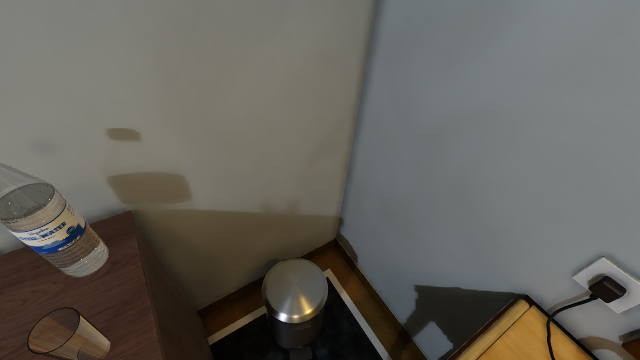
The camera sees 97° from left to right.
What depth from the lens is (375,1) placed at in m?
0.756

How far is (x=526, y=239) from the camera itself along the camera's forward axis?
2.091 feet

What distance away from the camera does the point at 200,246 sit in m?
1.004

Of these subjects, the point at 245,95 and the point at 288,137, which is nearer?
the point at 245,95

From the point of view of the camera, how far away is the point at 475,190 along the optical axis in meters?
0.706

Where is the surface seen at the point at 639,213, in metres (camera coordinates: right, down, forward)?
(0.519, 0.054, 0.459)

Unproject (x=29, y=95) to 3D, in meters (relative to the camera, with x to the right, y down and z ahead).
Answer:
(-0.513, -0.149, 0.499)

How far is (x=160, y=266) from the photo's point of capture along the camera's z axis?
88.0cm

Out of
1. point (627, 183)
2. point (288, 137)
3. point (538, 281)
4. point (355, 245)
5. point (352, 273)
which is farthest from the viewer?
point (352, 273)

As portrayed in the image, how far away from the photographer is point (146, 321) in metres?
0.554

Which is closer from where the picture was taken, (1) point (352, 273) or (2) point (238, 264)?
(2) point (238, 264)

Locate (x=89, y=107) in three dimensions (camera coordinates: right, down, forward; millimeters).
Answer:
(-455, -143, 559)

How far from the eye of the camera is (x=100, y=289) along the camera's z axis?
592 mm

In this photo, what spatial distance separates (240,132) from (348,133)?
421 millimetres

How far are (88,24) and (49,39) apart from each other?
0.209ft

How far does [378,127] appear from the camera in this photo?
3.076 ft

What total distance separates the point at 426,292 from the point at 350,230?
1.504 ft

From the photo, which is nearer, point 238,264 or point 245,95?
point 245,95

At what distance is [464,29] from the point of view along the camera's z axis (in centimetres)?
59.2

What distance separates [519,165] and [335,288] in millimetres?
1084

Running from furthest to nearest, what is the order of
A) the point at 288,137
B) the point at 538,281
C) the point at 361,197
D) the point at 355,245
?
the point at 355,245 > the point at 361,197 > the point at 288,137 > the point at 538,281

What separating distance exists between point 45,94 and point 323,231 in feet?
3.760

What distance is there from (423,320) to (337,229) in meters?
0.587
